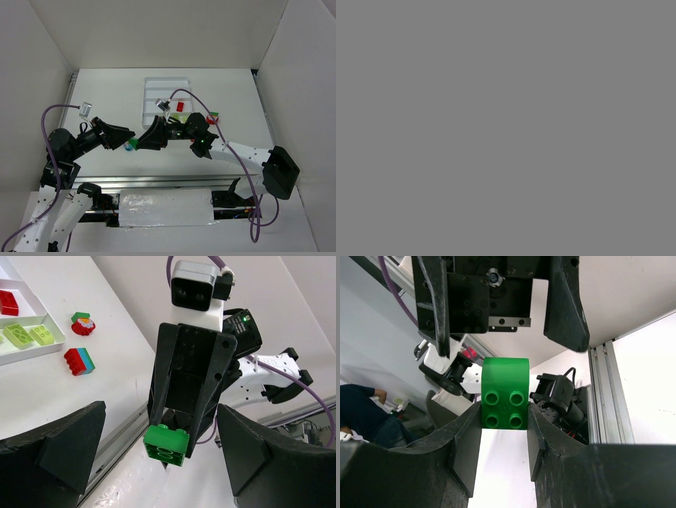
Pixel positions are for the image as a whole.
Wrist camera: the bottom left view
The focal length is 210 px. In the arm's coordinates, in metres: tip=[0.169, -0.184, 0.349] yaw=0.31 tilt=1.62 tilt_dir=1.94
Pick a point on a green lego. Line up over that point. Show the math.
Green lego: at (167, 446)
Where the gripper would land: (2, 496)
Offset right in the image ~ 0.023 m
Offset up in the image ~ -0.018 m (as if seen from straight overhead; perspective puts the point's pixel above the landing spot)
Image right, in the arm's axes = (cos(yaw), sin(yaw)) = (cos(0.31), sin(0.31)) = (0.952, 0.305)
Image up, in the arm's axes = (-sin(yaw), cos(yaw)) = (-0.305, 0.952)
Move = offset right * image right + offset up * image up = 0.023 * (0.952, 0.305) + (-0.018) * (-0.305, 0.952) = (0.027, -0.010) m
Goal = tip + move = (0.169, -0.184) + (0.027, -0.010) = (0.196, -0.194) m
Length of the move = sqrt(0.027**2 + (-0.010)**2) = 0.029 m
Lined up before moving (within 0.02 m)? 0.029 >= 0.02, so no
